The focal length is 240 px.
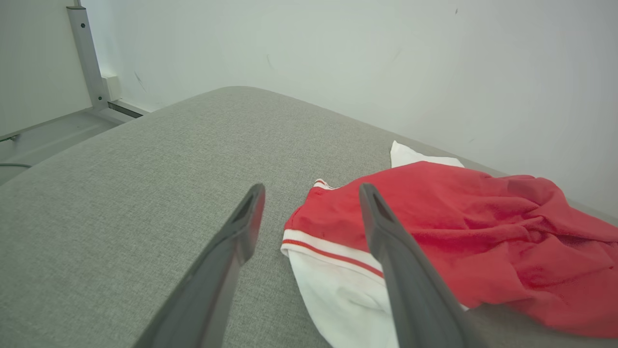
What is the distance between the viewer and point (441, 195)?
22.3 centimetres

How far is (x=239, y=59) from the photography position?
2.149 feet

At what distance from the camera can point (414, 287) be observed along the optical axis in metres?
0.064

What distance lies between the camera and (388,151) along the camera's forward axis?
0.377 metres

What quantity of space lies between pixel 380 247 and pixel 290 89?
0.652m

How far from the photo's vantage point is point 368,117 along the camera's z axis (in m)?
0.646

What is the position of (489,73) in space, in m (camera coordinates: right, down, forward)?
(0.422, -0.260, 0.530)

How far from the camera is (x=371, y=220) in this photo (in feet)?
0.293

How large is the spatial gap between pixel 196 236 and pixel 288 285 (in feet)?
0.285

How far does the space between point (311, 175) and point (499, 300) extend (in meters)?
0.200

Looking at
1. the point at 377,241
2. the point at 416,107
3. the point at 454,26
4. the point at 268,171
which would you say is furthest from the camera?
the point at 416,107

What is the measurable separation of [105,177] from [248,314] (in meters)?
0.194

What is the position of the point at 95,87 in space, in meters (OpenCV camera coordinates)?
(-0.678, -0.310, 0.711)

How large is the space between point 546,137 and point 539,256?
55.0 centimetres

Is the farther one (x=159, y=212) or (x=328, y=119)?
(x=328, y=119)

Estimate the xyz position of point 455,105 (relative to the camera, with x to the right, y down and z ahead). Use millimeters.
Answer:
(368, -200, 581)

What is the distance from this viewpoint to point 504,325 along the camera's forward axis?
192 mm

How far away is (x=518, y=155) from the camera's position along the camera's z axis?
596 millimetres

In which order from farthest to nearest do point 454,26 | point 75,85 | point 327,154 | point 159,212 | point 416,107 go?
1. point 75,85
2. point 416,107
3. point 454,26
4. point 327,154
5. point 159,212

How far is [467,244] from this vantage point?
0.201 meters

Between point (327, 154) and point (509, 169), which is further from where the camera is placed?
point (509, 169)

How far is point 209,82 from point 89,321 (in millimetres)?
714

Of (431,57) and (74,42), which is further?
(74,42)
